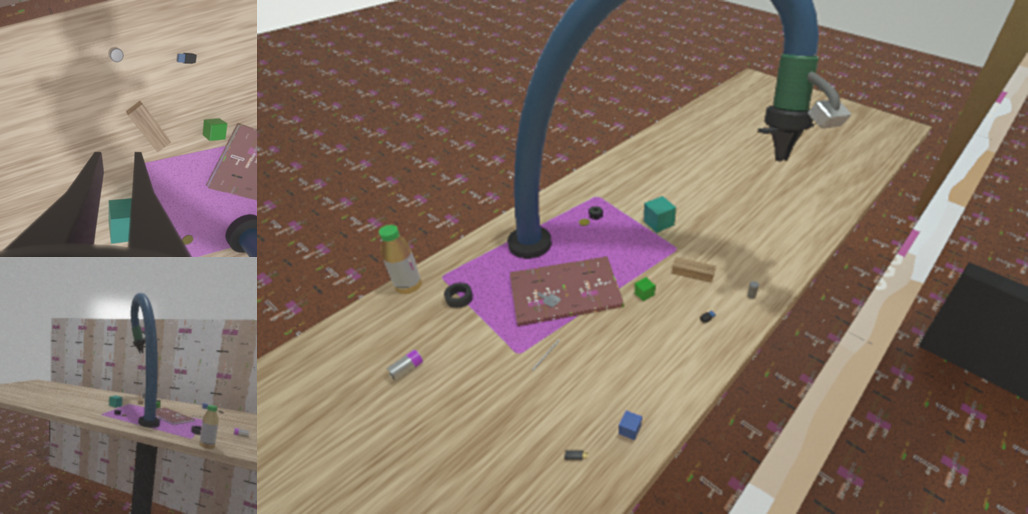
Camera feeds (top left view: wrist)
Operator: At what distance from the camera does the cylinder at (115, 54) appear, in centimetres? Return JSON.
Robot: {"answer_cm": 32.2}
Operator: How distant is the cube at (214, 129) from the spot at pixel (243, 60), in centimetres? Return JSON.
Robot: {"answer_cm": 12.3}
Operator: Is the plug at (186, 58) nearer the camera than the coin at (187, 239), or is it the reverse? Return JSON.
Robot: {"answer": "plug"}
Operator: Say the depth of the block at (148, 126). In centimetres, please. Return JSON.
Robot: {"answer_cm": 37.8}
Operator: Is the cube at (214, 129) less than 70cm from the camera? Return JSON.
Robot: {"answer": true}
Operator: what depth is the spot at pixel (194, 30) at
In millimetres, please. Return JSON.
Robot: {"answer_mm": 360}
